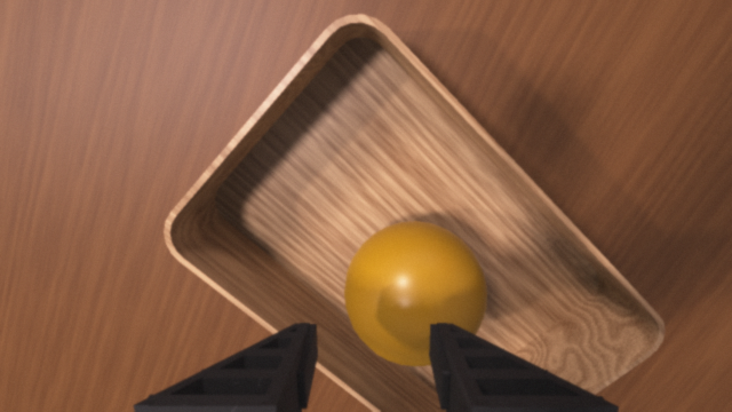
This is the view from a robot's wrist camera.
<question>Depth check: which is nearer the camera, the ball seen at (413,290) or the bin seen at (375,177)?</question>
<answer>That would be the ball.</answer>
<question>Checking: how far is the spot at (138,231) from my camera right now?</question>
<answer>I'd estimate 22cm.</answer>
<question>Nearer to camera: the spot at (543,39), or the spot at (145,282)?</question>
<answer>the spot at (543,39)</answer>
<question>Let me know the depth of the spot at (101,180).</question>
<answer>Maybe 21cm.</answer>
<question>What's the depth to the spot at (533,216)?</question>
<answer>About 21cm from the camera.</answer>
